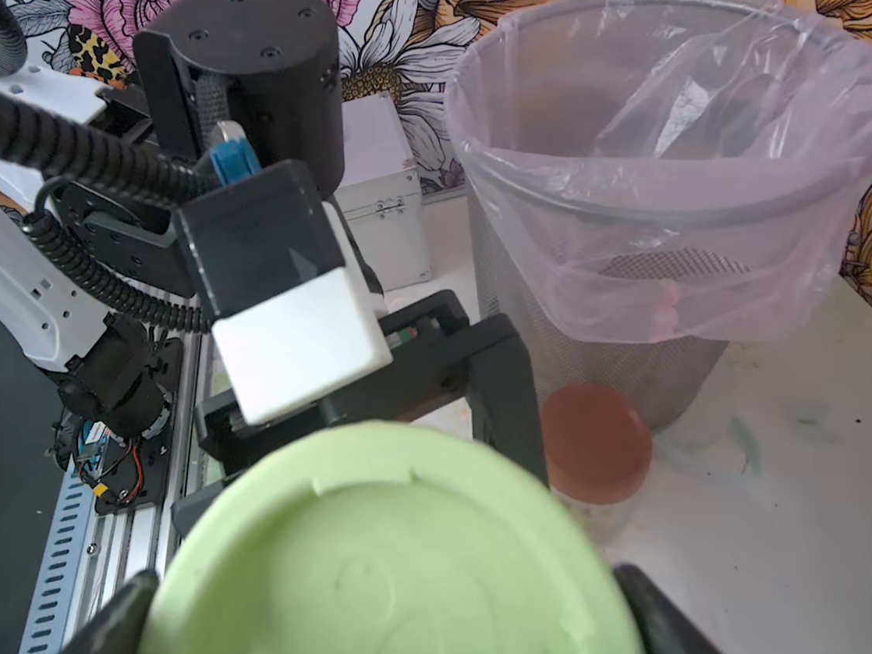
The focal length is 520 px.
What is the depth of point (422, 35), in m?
0.649
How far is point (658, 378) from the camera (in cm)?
41.1
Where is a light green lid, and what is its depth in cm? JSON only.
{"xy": [389, 591], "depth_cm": 8.7}
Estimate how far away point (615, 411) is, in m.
0.390
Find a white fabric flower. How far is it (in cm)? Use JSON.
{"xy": [389, 67], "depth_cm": 67.0}
